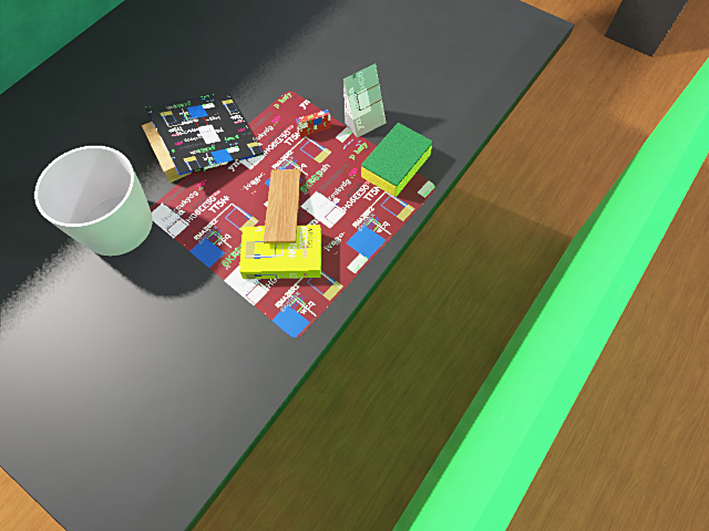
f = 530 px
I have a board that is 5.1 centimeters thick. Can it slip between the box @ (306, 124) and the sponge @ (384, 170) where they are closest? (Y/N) Y
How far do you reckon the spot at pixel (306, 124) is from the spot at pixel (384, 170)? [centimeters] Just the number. 17.1
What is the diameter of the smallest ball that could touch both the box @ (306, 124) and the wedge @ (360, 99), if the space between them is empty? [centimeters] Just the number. 2.8
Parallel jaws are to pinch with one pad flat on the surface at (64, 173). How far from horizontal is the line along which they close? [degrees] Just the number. 5
